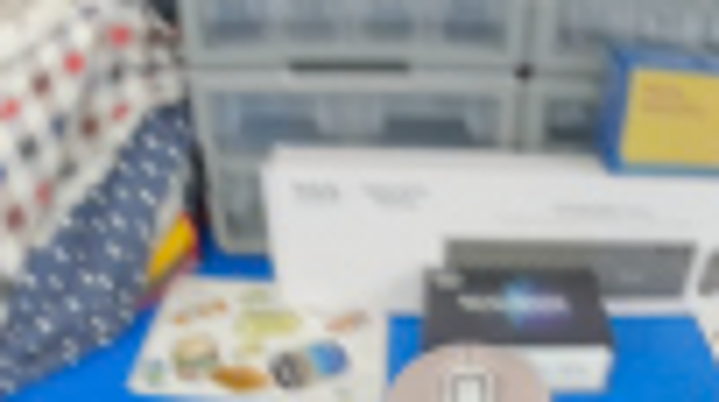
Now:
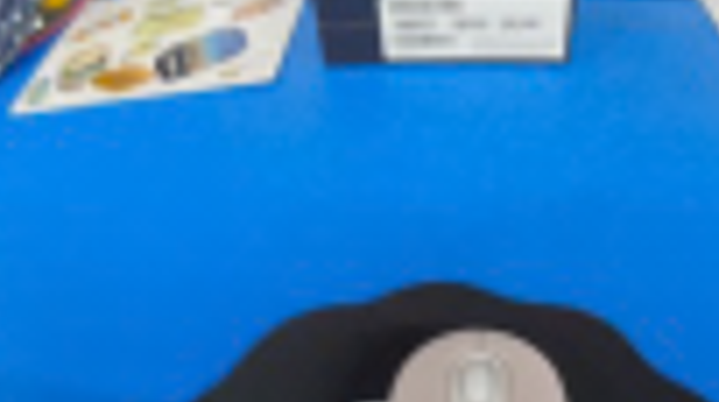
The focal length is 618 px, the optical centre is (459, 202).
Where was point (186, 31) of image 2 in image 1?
[289, 338]
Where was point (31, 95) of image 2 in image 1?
[147, 374]
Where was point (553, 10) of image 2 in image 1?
[596, 359]
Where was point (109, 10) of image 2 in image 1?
[202, 294]
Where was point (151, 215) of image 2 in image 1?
out of view
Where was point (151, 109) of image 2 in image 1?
out of view
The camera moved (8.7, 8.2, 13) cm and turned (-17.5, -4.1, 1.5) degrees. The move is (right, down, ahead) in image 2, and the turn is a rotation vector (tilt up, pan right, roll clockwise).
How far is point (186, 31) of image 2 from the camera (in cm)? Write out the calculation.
Same point in image 1: (289, 338)
Lens distortion: too large to triangulate
Estimated depth ≈ 39.8 cm
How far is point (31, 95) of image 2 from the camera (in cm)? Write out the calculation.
Same point in image 1: (147, 374)
Lens distortion: too large to triangulate
Estimated depth ≈ 36.3 cm
